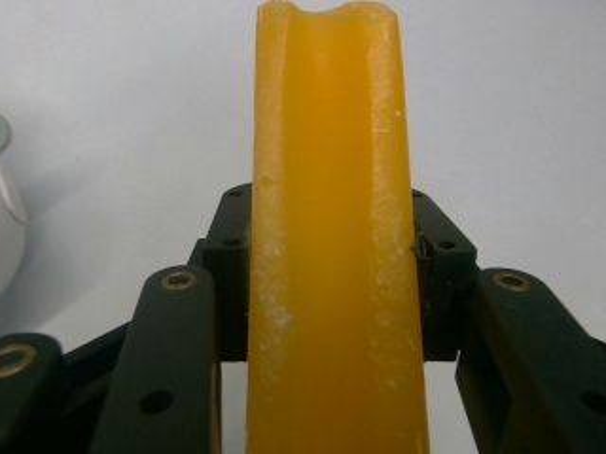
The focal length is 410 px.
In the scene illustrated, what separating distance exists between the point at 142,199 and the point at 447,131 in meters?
0.179

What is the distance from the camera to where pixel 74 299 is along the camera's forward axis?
192mm

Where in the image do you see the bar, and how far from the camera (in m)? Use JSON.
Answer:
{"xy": [330, 235], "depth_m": 0.080}

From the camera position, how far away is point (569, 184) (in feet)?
0.809

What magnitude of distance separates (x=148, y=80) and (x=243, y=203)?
17.3 centimetres

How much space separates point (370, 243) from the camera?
8.0cm

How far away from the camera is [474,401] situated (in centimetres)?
7.6

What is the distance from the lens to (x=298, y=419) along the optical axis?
2.82 inches

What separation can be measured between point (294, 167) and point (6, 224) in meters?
0.133

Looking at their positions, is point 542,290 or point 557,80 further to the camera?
point 557,80

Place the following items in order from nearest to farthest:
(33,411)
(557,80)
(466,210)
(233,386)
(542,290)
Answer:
(33,411), (542,290), (233,386), (466,210), (557,80)

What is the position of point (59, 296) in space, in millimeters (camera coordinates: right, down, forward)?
(-115, 33, 192)

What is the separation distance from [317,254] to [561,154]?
0.781 ft

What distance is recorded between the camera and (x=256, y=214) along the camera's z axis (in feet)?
0.271

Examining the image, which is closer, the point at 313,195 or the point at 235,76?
the point at 313,195

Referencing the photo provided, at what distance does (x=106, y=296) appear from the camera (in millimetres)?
194

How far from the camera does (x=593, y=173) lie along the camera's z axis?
25.1 cm

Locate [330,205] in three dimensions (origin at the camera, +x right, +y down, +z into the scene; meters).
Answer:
(0.005, -0.004, 0.082)
